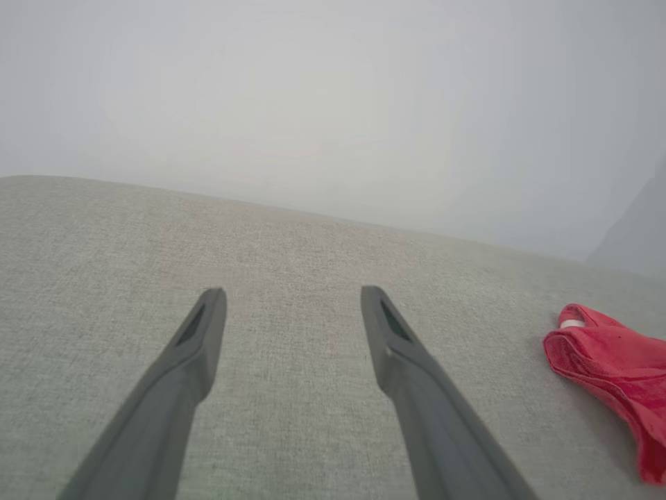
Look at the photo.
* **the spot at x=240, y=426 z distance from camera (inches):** 7.0
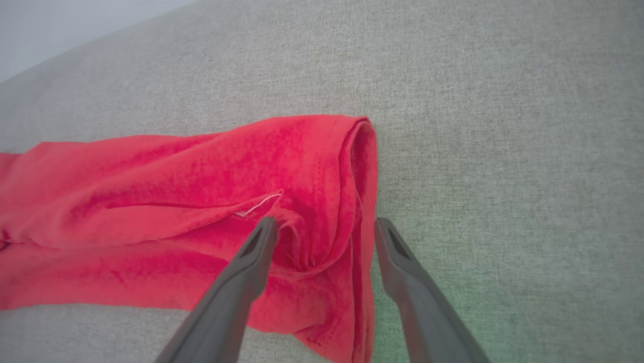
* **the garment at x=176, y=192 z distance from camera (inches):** 5.7
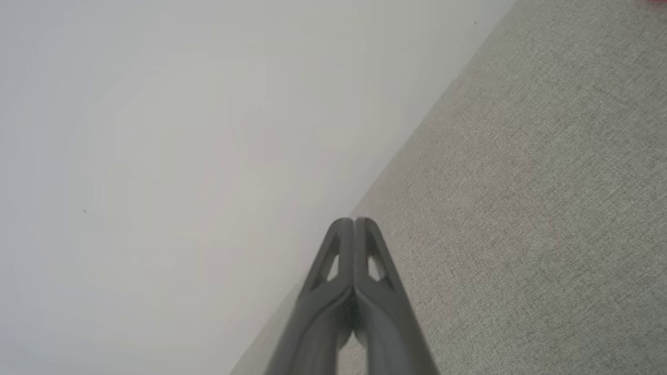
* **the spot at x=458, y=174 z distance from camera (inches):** 11.9
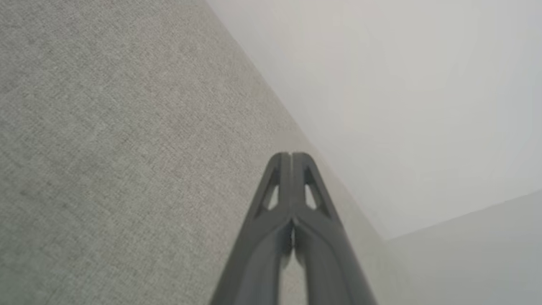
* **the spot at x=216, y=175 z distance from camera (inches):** 10.6
